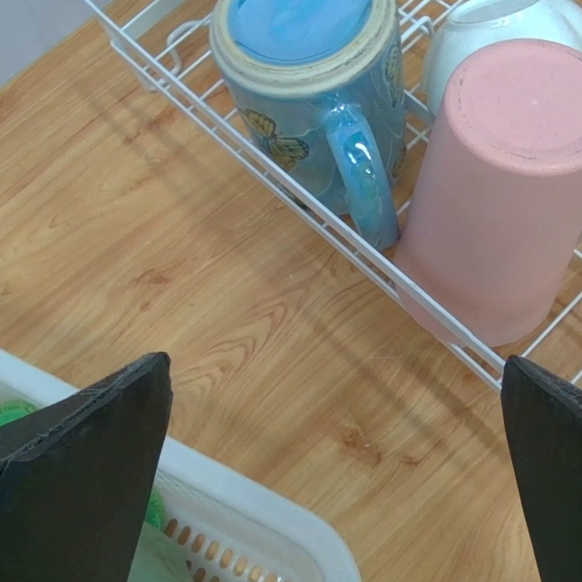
**Question:** If you swept your gaze across the photo from one side edge to the other, which edge, right or left, should you start from to reach the pink cup seen at (513, 172) as early as possible?
**Answer:** right

**Question:** Which way, right or left in the camera's view, would the blue patterned mug move if kicked on the side turned away from the pink cup seen at (513, 172)?
**Answer:** right

**Question:** To push the small white cup seen at (506, 24) toward the gripper, which side of it should your hand go on, right or left, as seen from the camera?
**Answer:** right

**Question:** To reach the blue patterned mug starting at the small white cup seen at (506, 24), which would be the wrong way to move in the image, left or right?
**Answer:** right

**Question:** If the true camera distance of the pink cup seen at (513, 172) were mistakenly recorded as the distance of the small white cup seen at (506, 24), would the recorded value for the small white cup seen at (506, 24) be too low or too high?
**Answer:** too low

**Question:** Suppose the image is mirrored top-to-bottom; is the pink cup seen at (513, 172) then positioned higher in it than the blue patterned mug?
**Answer:** yes

